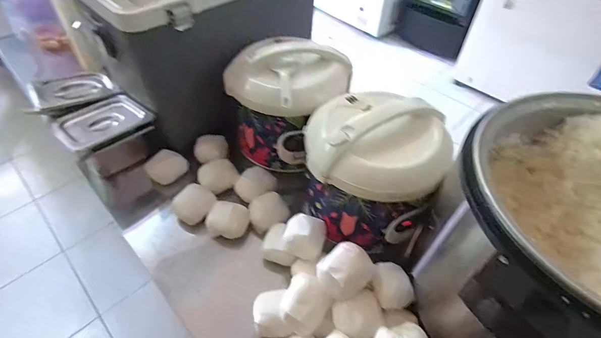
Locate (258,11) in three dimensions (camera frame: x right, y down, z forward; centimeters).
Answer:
(-9.3, -34.6, 75.4)

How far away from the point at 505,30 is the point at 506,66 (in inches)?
8.50

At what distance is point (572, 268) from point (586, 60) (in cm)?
192.6

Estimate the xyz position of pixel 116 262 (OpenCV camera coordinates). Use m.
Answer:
(-0.807, 0.410, 1.511)

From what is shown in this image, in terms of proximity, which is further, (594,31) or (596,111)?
(594,31)

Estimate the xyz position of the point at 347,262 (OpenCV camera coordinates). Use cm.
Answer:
(7.0, 14.0, 51.2)

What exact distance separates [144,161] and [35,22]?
946 mm

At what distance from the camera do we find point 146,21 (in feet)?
2.007

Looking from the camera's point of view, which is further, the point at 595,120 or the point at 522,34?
the point at 522,34

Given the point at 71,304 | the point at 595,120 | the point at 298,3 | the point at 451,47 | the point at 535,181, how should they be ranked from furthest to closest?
the point at 451,47
the point at 71,304
the point at 298,3
the point at 535,181
the point at 595,120

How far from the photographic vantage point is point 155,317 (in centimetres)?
138.1

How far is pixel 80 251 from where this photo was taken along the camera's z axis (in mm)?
1561

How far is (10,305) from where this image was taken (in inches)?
57.93

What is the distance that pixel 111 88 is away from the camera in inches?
34.22

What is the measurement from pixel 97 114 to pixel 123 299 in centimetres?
98.9

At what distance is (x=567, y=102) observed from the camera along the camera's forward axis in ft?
1.601

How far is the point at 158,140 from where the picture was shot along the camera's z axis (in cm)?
78.7

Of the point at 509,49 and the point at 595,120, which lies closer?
the point at 595,120

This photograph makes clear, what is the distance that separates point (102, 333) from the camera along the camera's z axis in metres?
1.378

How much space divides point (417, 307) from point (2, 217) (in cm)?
207.6

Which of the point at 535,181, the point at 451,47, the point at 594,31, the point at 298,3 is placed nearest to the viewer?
the point at 535,181

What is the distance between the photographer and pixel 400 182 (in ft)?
1.694

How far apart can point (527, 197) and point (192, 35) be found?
650mm
